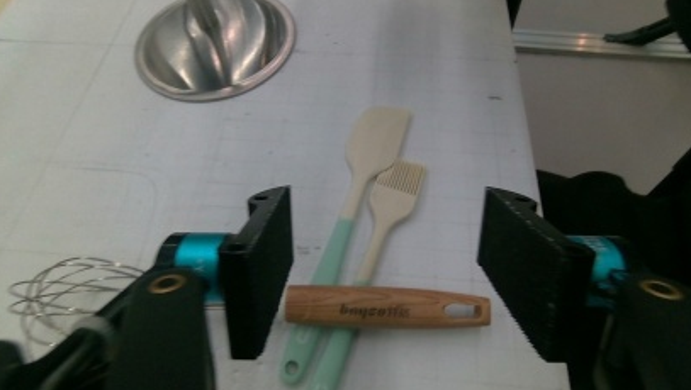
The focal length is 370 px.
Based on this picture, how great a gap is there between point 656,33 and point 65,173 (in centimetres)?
144.8

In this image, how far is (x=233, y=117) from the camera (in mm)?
304

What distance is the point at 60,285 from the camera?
24.7cm

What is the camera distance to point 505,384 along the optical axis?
0.207m

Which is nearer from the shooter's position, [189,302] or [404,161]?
[189,302]

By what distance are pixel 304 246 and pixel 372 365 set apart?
8.6cm

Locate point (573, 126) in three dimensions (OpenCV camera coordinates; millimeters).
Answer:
(635, -192, 1012)

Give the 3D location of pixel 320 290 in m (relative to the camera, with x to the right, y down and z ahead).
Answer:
(-0.015, 0.055, 0.211)

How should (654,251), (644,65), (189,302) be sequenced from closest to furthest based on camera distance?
(189,302)
(654,251)
(644,65)

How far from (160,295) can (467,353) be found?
0.200 metres

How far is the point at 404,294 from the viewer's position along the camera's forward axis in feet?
0.693

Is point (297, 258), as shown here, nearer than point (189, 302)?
No

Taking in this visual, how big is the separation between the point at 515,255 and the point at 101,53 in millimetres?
400

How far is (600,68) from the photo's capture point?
109.0 cm

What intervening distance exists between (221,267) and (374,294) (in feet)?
0.489

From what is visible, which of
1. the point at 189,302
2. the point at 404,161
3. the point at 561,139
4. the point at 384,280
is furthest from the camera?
the point at 561,139

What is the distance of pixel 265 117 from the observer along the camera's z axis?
0.991 ft

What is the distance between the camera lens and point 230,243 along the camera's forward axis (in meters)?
0.078

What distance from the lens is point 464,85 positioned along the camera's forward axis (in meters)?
0.308

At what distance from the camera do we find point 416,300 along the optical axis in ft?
0.685

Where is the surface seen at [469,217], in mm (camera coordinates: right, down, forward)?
(86, 16, 254)

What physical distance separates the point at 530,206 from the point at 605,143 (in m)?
1.120

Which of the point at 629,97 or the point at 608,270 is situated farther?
the point at 629,97
